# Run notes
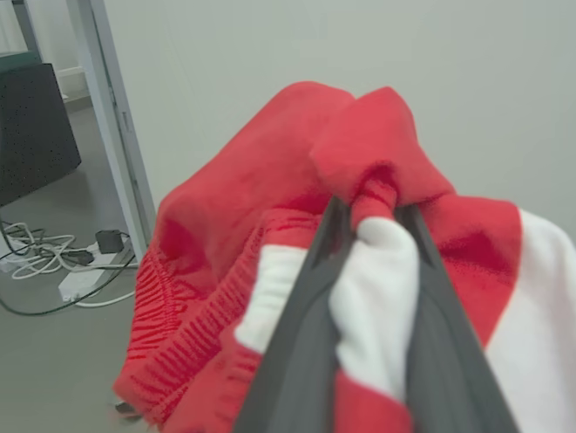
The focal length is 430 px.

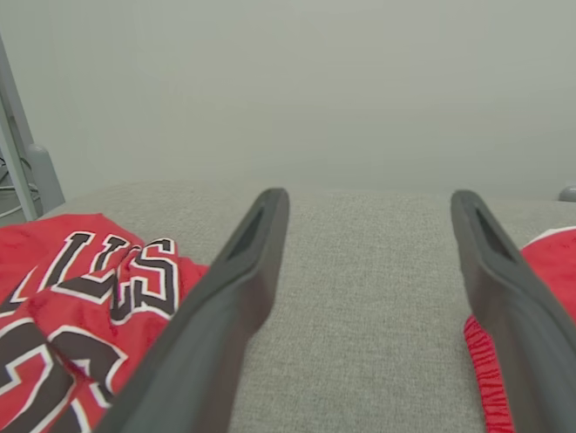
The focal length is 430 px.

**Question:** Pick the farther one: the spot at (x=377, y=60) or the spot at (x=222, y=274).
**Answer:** the spot at (x=377, y=60)

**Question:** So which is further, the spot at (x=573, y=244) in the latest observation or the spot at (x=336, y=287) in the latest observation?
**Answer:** the spot at (x=336, y=287) in the latest observation

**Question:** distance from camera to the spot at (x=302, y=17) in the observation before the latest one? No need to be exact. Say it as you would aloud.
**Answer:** five hundred forty-eight millimetres

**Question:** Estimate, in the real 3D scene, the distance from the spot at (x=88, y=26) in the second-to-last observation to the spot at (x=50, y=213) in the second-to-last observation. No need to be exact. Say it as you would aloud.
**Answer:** nine hundred eleven millimetres

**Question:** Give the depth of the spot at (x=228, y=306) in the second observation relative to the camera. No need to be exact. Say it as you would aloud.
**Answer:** seventy-nine millimetres

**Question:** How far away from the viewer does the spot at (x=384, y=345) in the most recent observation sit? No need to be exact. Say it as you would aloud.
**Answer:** two hundred forty-four millimetres

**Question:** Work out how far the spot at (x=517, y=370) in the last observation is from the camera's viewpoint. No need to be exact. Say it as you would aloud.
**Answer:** sixty-six millimetres

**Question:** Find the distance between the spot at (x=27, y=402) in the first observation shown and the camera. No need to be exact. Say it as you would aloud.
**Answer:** nine hundred forty-one millimetres

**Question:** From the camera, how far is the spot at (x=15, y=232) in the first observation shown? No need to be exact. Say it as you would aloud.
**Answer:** one thousand four hundred sixty-nine millimetres

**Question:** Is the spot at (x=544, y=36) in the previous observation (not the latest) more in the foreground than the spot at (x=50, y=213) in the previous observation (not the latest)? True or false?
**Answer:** true

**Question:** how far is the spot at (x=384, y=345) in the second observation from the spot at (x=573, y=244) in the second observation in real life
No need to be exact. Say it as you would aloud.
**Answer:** one hundred twenty millimetres

